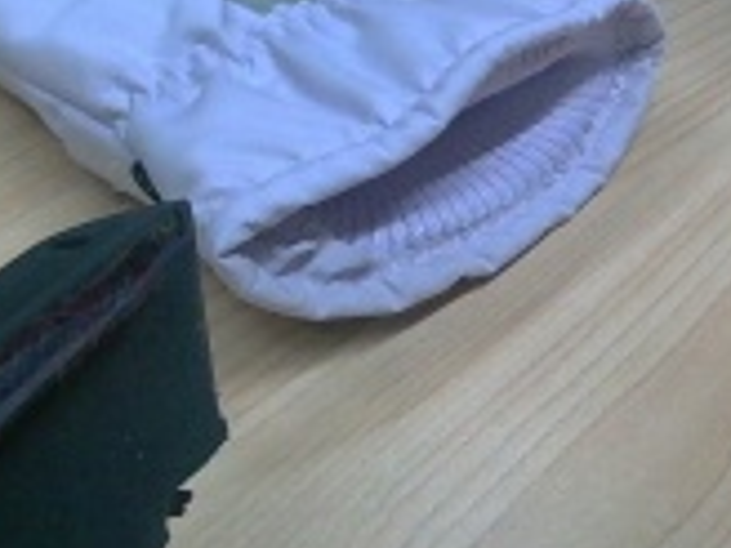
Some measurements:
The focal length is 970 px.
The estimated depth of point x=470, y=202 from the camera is 19 cm.
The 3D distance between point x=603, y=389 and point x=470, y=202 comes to 5 cm.
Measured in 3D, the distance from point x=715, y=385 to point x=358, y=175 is 7 cm.
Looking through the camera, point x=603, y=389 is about 17 cm away.
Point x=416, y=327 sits 18 cm from the camera.
